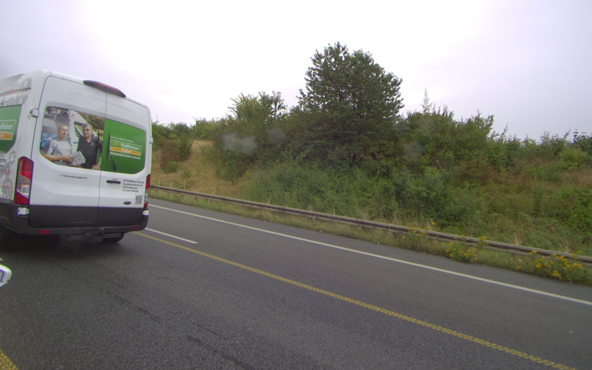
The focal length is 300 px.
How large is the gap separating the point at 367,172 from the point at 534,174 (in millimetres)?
9115

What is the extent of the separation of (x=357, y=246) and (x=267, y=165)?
15884mm

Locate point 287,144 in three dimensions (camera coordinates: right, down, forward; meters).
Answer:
(-0.84, -4.01, 26.07)

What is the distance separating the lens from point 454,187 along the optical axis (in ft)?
50.9

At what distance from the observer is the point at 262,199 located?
57.0 feet

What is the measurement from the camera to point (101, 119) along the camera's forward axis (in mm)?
4656

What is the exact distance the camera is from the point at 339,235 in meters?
12.5

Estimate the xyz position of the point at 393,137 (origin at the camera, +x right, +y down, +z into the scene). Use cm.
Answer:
(628, -347, 1985)

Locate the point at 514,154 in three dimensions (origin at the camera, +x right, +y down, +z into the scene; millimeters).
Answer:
(13053, -2279, 18288)

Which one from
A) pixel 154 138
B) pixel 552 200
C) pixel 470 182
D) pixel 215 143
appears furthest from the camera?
pixel 215 143

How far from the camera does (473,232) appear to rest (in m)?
13.5

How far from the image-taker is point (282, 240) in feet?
30.6

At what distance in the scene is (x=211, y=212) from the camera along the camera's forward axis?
1514 centimetres

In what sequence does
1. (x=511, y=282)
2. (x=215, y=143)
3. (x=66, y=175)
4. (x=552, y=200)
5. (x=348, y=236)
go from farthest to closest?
(x=215, y=143)
(x=552, y=200)
(x=348, y=236)
(x=511, y=282)
(x=66, y=175)

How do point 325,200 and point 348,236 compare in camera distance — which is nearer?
point 348,236

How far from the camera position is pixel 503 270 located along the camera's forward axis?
9342mm

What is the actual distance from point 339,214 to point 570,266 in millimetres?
9101

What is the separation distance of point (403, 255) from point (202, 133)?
31974 millimetres

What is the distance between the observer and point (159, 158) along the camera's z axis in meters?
5.62

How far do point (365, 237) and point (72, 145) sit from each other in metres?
10.2

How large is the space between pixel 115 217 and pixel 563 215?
671 inches

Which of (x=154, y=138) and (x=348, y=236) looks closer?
(x=154, y=138)
